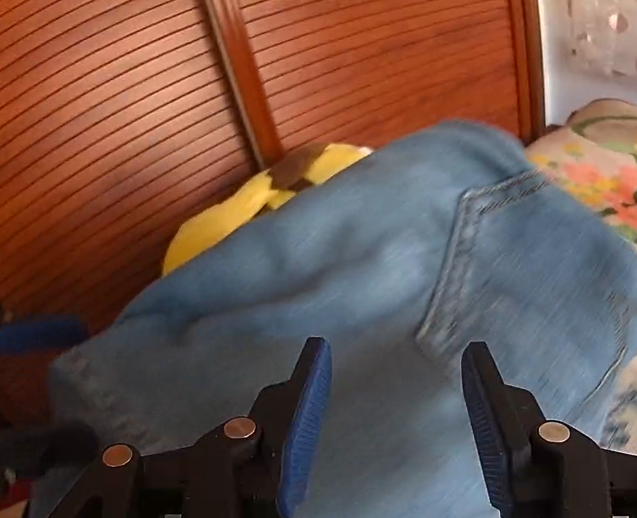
At what distance from the camera does the spot at pixel <252, 116> appear? Answer in a sentence.
Its depth is about 61.5 cm.
The spot at pixel <300, 223> is how far from the camera? Tell me briefly.
18.5 cm from the camera.
Give the depth of the spot at pixel <460, 310> relative to the camera. Tell me briefly.
14.5 cm, roughly.
Which is the more faraway one, the spot at pixel <588, 202> or the spot at pixel <310, 214>? Answer in a sentence.
The spot at pixel <588, 202> is more distant.
Camera-to-spot at pixel <51, 76> range? Answer in a sentence.
The depth is 47.1 cm.
